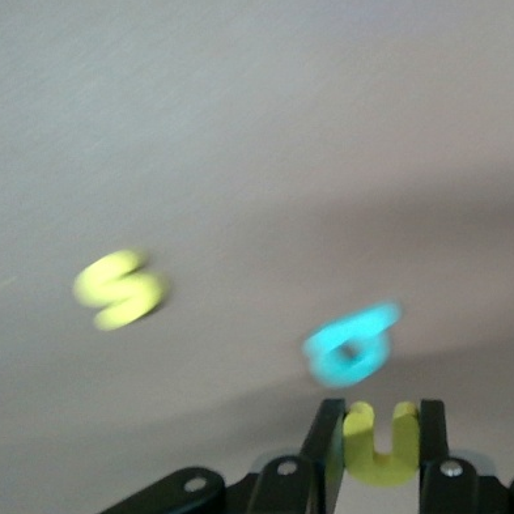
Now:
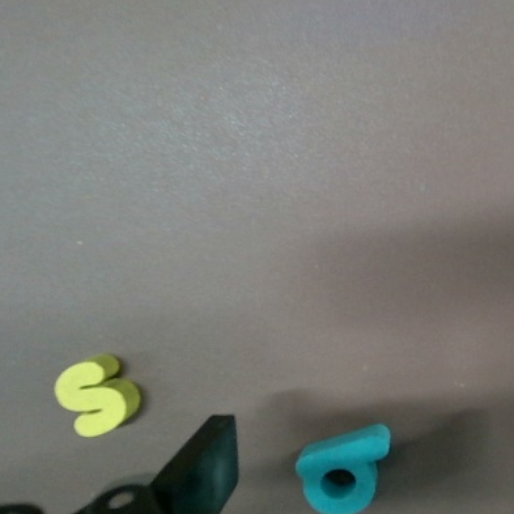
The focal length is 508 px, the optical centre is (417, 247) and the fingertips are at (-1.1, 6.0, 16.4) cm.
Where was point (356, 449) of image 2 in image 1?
[366, 321]
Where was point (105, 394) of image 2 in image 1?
[131, 286]
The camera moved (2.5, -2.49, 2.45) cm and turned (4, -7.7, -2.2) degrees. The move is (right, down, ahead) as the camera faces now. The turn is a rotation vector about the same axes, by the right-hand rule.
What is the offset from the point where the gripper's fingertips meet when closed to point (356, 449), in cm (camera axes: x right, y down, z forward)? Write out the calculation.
Match in image 1: (366, 321)
Lens distortion: small
Without the rotation = (366, 321) rotated by (-4, 7.7, 2.2) degrees = (431, 357)
Parallax in y = 357 − 449 = -92 px
Pixels from centre = 357 − 247 = 110 px
Depth = (focal length × move down − pixels from centre × move ahead) / parallax = (508 × (-2.49) − 110 × 2.45) / (-92) = (-1264.92 − 269.5) / (-92) = -1534.42 / (-92) = 16.7 cm
Right of the camera = (x − centre x) × depth / focal length = (356 − 417) × 16.7 / 508 = -2.0 cm
Down from the camera = (y − centre y) × depth / focal length = (449 − 247) × 16.7 / 508 = 6.6 cm
From the fingertips = (right, down, depth) − fingertips = (-2.0, 6.6, 16.7) − (-1.1, 6.0, 16.4) = (-0.9, 0.6, 0.3) cm
Is that point where the fingertips would close? yes
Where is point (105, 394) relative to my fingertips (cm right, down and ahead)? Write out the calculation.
Match in image 1: (131, 286)
Lens distortion: small
Without the rotation = (131, 286) rotated by (-4, 7.7, 2.2) degrees = (212, 309)
Parallax in x = 212 − 105 = 107 px
Pixels from centre = 212 − 417 = -205 px
Depth = (focal length × move right − pixels from centre × move ahead) / parallax = (508 × 2.5 − (-205) × 2.45) / 107 = (1270 − (-502.25)) / 107 = 1772.25 / 107 = 16.6 cm
Right of the camera ≈ -10.4 cm
Down from the camera ≈ 4.8 cm
From the fingertips = (right, down, depth) − fingertips = (-10.4, 4.8, 16.6) − (-1.1, 6.0, 16.4) = (-9.3, -1.2, 0.2) cm
Is that point where the fingertips would close? no
